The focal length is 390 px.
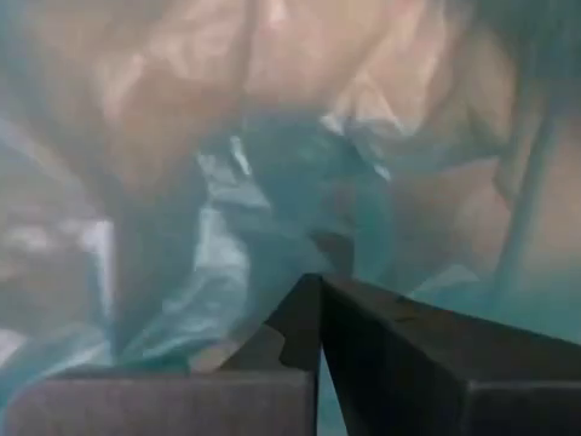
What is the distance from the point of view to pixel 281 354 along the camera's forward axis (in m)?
0.063

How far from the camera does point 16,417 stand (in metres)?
0.036

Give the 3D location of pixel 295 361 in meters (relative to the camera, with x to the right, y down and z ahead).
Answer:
(0.001, 0.022, 0.061)

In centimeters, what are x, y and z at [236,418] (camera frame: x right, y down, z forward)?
(-0.5, 1.8, 3.5)

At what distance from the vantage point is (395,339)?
61 mm

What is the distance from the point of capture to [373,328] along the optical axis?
2.82 inches

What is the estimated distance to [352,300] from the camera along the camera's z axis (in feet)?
0.266

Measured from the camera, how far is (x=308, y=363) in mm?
60

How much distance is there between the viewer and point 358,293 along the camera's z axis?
86 mm

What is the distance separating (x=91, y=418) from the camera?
3.6 centimetres

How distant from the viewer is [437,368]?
0.162ft

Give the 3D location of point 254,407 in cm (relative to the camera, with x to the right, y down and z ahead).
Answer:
(-0.3, 1.7, 3.5)
